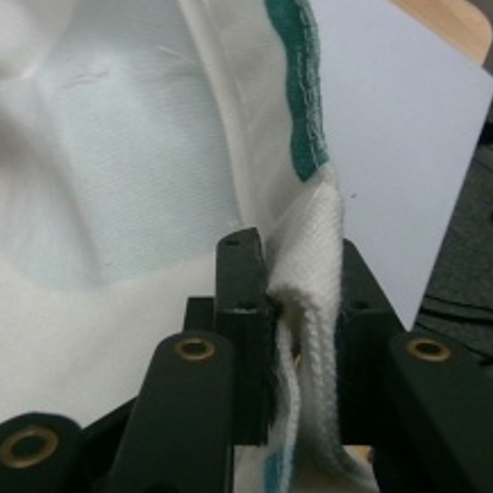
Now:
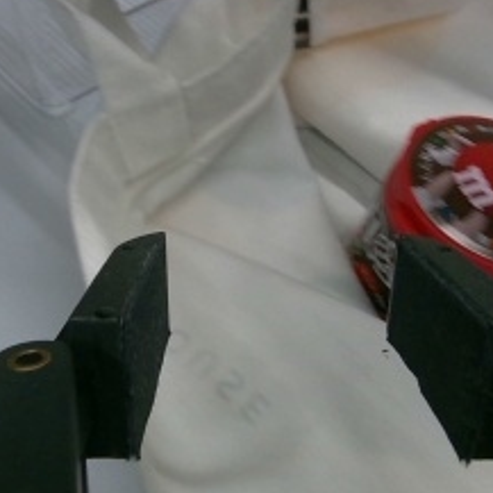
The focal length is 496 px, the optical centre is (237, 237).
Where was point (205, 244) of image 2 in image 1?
out of view
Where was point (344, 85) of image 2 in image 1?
out of view
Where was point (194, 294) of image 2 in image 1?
out of view
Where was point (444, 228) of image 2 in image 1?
out of view
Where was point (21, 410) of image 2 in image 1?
on the gripper
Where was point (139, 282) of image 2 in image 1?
on the gripper
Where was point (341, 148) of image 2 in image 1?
out of view
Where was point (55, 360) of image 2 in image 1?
on the gripper
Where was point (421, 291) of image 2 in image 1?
on the gripper
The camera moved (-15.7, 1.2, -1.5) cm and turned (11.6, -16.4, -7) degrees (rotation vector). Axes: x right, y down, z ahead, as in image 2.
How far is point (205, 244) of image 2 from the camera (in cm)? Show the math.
Same point in image 1: out of view, so can't triangulate
Depth by eye ≈ 19.1 cm
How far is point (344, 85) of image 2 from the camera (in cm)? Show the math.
Same point in image 1: out of view, so can't triangulate
Depth by eye ≈ 23.0 cm
